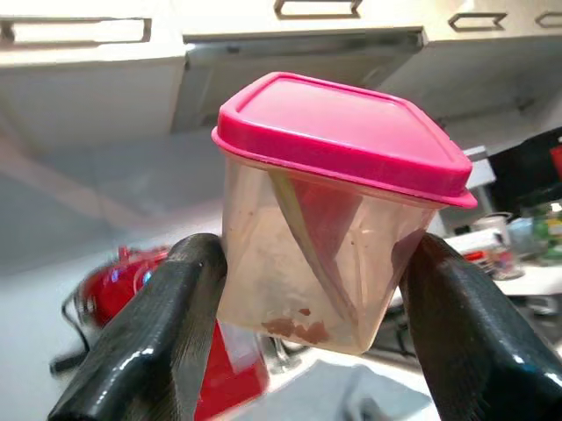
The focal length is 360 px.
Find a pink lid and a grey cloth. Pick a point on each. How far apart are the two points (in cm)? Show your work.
Pink lid: pixel (327, 129), depth: about 7.8 cm
Grey cloth: pixel (328, 392), depth: about 49.7 cm
Gap in the image plane: about 27.7 cm
Depth gap = 49.7 - 7.8 = 41.9 cm
Distance = sqrt(gap in the image plane^2 + depth gap^2) = sqrt(27.7^2 + 41.9^2) = 50.2 cm
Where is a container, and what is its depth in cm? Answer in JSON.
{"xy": [342, 173], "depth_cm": 7.3}
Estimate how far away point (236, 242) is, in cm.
9.7
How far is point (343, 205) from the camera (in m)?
0.080
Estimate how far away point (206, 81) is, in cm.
66.1
